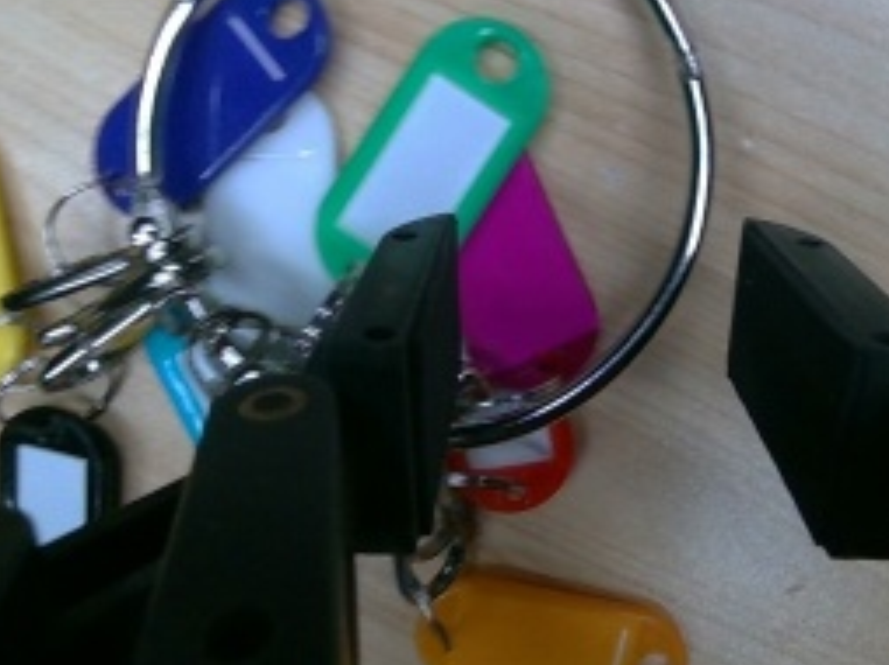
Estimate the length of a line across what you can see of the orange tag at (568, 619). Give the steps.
Real size ≈ 4.0 cm
Edges: (439, 619), (670, 619)
Size in the image = 670 - 439 = 231 px
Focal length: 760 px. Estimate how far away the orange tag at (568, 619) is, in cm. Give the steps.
Distance = focal length * real size / size in the image = 760 * 4.0 / 231 = 13.2 cm
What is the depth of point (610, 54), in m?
0.121
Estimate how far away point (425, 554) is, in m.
0.131
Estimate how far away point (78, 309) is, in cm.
12.0
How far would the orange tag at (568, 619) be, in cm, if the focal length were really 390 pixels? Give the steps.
Distance = focal length * real size / size in the image = 390 * 4.0 / 231 = 6.8 cm
